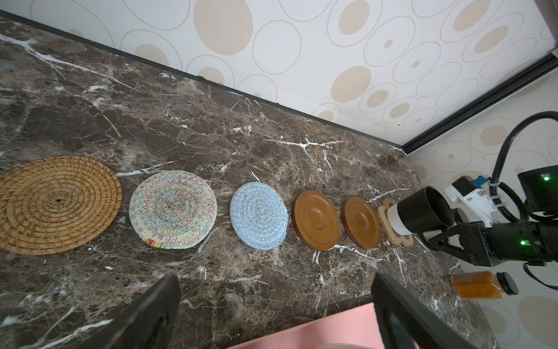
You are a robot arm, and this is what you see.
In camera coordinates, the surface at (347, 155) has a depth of 54 centimetres.
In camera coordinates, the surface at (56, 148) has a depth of 24 centimetres.
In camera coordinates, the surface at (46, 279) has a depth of 19 centimetres.
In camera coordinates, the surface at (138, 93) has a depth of 32 centimetres.
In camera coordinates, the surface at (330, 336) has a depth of 29 centimetres.
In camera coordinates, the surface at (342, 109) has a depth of 59 centimetres.
